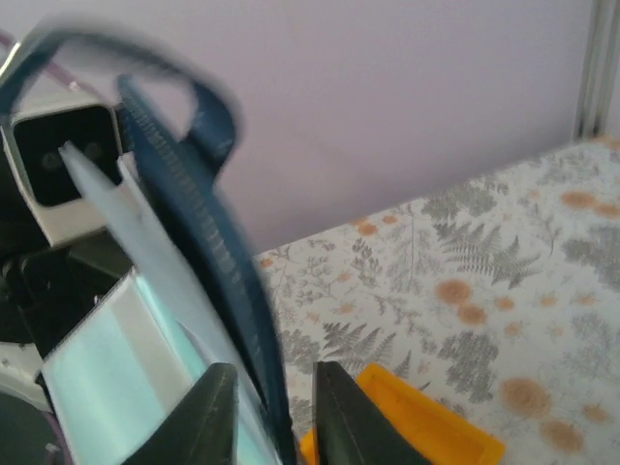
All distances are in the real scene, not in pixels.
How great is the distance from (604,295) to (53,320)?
20.66 inches

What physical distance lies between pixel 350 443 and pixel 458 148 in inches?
27.88

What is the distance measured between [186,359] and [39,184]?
10.2 cm

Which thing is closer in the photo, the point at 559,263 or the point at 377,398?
the point at 377,398

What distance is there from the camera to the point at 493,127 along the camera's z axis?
70.3cm

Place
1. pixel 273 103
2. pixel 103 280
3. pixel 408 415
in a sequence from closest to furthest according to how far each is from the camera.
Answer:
1. pixel 103 280
2. pixel 408 415
3. pixel 273 103

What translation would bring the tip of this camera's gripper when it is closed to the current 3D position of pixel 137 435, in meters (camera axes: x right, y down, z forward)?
(-0.048, 0.030, 0.032)

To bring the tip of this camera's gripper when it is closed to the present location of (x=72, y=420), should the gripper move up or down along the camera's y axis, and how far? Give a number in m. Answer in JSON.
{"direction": "down", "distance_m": 0.031}

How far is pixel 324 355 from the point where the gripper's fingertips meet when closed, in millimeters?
412

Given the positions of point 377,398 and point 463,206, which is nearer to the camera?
point 377,398

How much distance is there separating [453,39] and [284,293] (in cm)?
43.0

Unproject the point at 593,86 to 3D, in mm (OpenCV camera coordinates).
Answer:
(441, -228, 692)

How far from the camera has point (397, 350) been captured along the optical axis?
476mm

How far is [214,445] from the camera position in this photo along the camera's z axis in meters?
0.071

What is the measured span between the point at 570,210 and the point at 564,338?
0.220 metres

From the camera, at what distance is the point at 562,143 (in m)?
0.753

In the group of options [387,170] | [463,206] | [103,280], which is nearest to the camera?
[103,280]

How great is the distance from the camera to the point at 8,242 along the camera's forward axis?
0.229 meters

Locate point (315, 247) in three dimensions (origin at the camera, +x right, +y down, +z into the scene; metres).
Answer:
(0.006, 0.023, 0.651)

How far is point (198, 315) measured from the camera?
12.7 centimetres

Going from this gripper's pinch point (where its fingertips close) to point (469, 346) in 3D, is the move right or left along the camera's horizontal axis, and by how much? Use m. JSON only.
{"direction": "right", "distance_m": 0.176}

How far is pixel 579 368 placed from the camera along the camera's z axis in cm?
41.6

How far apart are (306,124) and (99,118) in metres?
0.470

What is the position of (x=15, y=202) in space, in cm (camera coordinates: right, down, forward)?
(-16.8, -1.7, 22.2)

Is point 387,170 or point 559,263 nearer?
point 559,263

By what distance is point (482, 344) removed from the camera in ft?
1.504

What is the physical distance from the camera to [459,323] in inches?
19.15
